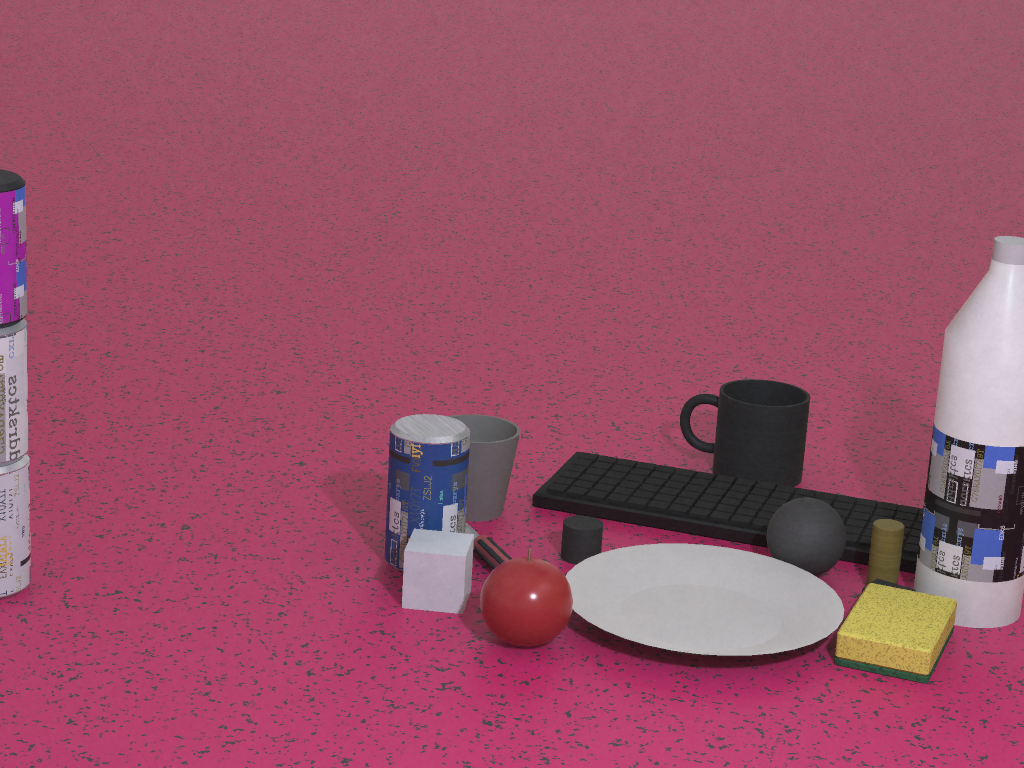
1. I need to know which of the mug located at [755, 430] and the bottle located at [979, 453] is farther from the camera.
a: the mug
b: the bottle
a: the mug
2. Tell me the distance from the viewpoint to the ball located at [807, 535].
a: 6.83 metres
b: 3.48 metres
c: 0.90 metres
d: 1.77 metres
d: 1.77 metres
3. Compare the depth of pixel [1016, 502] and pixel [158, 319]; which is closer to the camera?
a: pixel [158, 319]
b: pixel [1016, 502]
b: pixel [1016, 502]
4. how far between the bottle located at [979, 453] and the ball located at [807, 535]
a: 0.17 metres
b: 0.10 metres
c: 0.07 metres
a: 0.17 metres
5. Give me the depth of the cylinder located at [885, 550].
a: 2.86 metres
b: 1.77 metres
b: 1.77 metres
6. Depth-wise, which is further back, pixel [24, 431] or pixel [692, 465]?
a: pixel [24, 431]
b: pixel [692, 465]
b: pixel [692, 465]
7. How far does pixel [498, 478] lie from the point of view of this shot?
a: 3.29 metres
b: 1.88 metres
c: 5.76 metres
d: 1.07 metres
b: 1.88 metres
